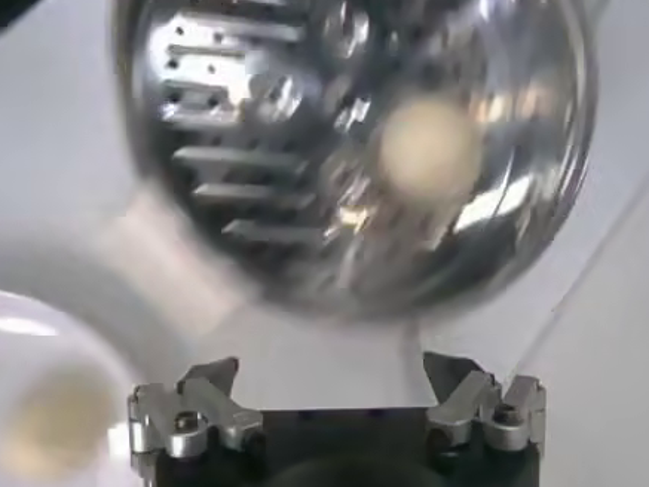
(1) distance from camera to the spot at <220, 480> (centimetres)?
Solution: 13.3 cm
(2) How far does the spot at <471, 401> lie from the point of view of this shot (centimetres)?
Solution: 16.5 cm
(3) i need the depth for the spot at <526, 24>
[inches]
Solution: 12.9 in
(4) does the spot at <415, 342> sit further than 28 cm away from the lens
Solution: yes
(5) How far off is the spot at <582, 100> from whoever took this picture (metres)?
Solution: 0.315 m
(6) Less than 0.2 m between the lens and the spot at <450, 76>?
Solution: no
